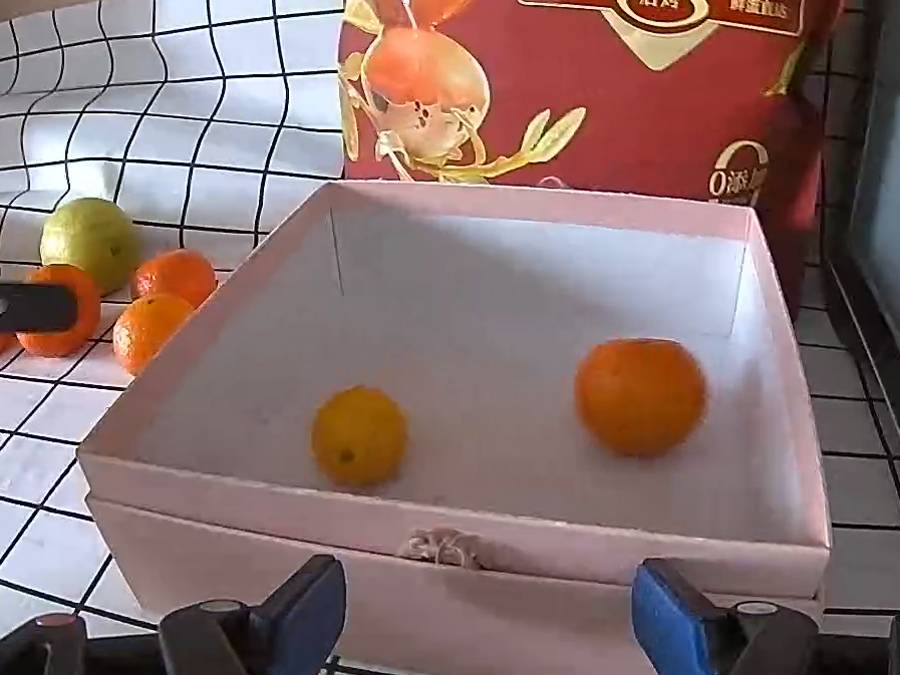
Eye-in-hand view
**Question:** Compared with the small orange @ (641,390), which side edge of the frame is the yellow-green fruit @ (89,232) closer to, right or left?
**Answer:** left

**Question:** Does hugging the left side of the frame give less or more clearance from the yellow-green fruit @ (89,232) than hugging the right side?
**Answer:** less

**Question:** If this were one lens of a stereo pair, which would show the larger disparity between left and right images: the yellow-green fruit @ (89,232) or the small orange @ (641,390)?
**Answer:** the small orange

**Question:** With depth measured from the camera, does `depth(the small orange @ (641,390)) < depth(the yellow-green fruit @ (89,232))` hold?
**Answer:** yes

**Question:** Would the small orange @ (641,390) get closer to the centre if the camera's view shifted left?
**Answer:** no

